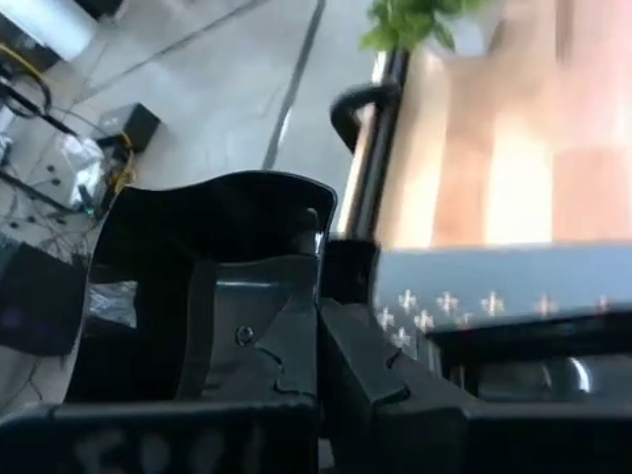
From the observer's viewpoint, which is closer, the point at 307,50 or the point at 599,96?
the point at 599,96

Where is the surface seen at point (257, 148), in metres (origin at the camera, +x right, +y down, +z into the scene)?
(-0.282, -0.422, 2.017)

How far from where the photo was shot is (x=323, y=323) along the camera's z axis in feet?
0.294

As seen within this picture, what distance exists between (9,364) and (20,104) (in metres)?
1.537

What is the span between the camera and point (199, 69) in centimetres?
289.7

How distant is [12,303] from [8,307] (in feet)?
0.090

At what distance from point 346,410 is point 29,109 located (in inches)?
116.24

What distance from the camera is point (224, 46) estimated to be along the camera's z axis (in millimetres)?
2868

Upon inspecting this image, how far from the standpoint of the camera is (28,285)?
2080 mm

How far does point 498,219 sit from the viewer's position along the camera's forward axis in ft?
1.129

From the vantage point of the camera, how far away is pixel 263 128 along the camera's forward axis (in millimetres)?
2070

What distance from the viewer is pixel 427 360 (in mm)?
181

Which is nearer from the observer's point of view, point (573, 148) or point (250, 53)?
point (573, 148)

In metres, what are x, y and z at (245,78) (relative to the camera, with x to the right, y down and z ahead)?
(-0.413, -0.921, 2.456)

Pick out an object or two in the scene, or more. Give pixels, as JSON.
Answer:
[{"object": "black wavy-rimmed mini plate", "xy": [202, 269]}]

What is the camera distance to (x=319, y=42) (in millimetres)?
2237

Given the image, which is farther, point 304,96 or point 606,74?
point 304,96

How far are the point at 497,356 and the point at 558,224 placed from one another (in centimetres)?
18.4
